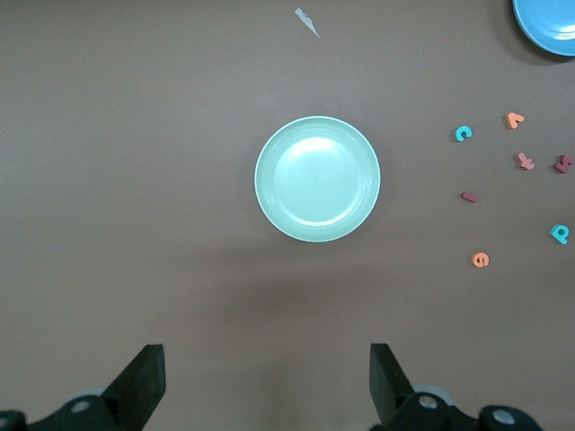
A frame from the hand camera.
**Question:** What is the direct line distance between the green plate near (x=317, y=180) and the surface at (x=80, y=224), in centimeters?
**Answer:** 40.5 cm

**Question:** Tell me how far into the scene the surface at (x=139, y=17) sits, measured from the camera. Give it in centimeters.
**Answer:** 53.5 cm

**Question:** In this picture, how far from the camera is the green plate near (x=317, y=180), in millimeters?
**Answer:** 567 mm

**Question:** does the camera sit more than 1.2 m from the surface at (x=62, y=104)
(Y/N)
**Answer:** N

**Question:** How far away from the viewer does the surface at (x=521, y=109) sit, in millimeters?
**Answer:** 554 mm

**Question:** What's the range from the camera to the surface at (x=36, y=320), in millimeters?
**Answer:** 608 mm

